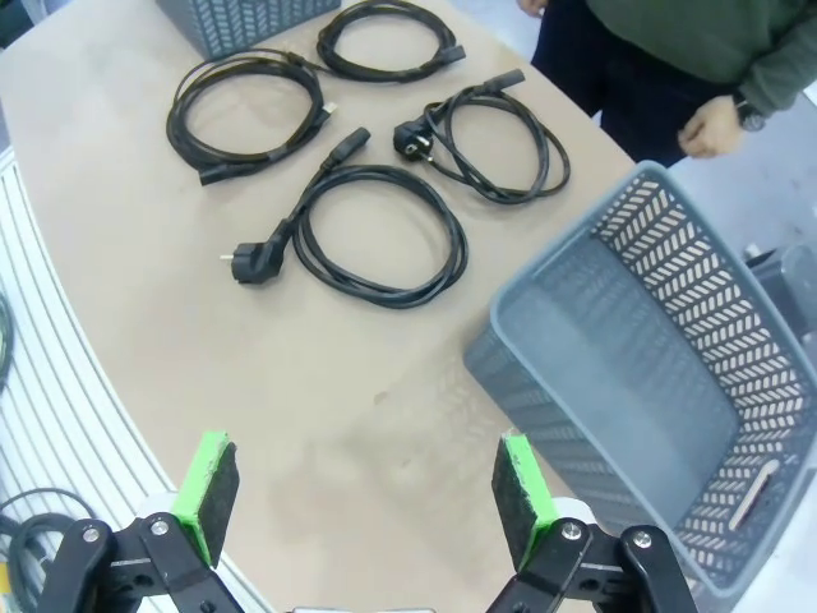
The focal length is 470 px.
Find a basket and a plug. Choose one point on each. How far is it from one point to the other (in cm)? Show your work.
Basket: at (636, 350), depth ~ 42.4 cm
Plug: at (257, 262), depth ~ 37.8 cm
Gap in the image plane ~ 36.2 cm
Depth gap = 42.4 - 37.8 = 4.6 cm
Straight-line distance = sqrt(gap in the image plane**2 + depth gap**2) = sqrt(36.2**2 + 4.6**2) = 36.5 cm
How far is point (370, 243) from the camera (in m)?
0.427
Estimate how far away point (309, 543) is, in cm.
34.8
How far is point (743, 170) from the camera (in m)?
1.676
